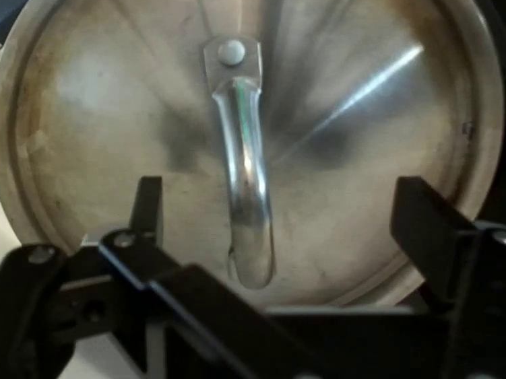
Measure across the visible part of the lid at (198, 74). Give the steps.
True size: about 18.3 cm
Edge pixels: (15, 25), (497, 155)
Size in pixels = sqrt((497 - 15)^2 + (155 - 25)^2) = 499 px
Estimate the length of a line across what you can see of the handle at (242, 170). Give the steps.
True size: about 8.3 cm
Edge pixels: (231, 36), (252, 288)
Size in pixels = sqrt((252 - 231)^2 + (288 - 36)^2) = 253 px
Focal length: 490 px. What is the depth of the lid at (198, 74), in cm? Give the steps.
Depth = focal length * true size / size in pixels = 490 * 18.3 / 499 = 18.0 cm
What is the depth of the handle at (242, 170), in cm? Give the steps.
Depth = focal length * true size / size in pixels = 490 * 8.3 / 253 = 16.1 cm
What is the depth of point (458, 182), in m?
0.20
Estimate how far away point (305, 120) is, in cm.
18.1
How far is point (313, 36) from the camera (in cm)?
17.1
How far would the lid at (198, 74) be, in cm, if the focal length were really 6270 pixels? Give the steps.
Depth = focal length * true size / size in pixels = 6270 * 18.3 / 499 = 229.9 cm
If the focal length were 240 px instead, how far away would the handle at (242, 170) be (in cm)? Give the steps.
Depth = focal length * true size / size in pixels = 240 * 8.3 / 253 = 7.9 cm
